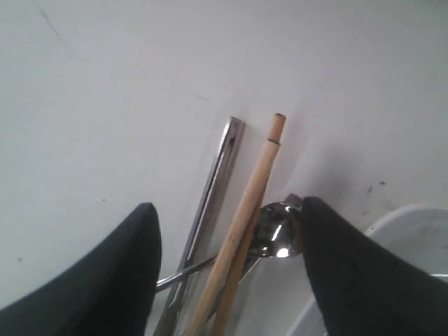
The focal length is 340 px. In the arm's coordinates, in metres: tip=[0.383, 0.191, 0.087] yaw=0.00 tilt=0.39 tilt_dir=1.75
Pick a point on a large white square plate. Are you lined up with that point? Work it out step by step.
Large white square plate: pixel (409, 227)
Spot straight below the gripper: (229, 211)
Error right in the image: about 0.098 m
Error up in the image: about -0.005 m
Image right, in the arm's axes = (cos(yaw), sin(yaw)) = (cos(0.00), sin(0.00)) = (1.000, 0.000)
Image up, in the arm's axes = (-sin(yaw), cos(yaw)) = (0.000, 1.000)
Move = error right * image right + error up * image up = 0.098 * (1.000, 0.000) + (-0.005) * (0.000, 1.000) = (0.098, -0.005) m
Goal = tip + move = (0.383, 0.191) + (0.098, -0.005) = (0.481, 0.186) m
Length of the move = sqrt(0.098^2 + (-0.005)^2) = 0.098 m
Lined up (within 0.02 m)? 0.098 >= 0.02, so no
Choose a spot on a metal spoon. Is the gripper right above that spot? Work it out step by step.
Metal spoon: pixel (278, 233)
Spot straight below the gripper: (229, 211)
Error right in the image: about 0.026 m
Error up in the image: about -0.009 m
Image right, in the arm's axes = (cos(yaw), sin(yaw)) = (cos(0.00), sin(0.00)) = (1.000, 0.000)
Image up, in the arm's axes = (-sin(yaw), cos(yaw)) = (0.000, 1.000)
Move = error right * image right + error up * image up = 0.026 * (1.000, 0.000) + (-0.009) * (0.000, 1.000) = (0.026, -0.009) m
Goal = tip + move = (0.383, 0.191) + (0.026, -0.009) = (0.409, 0.182) m
Length of the move = sqrt(0.026^2 + (-0.009)^2) = 0.028 m
Lined up (within 0.02 m)? 0.028 >= 0.02, so no
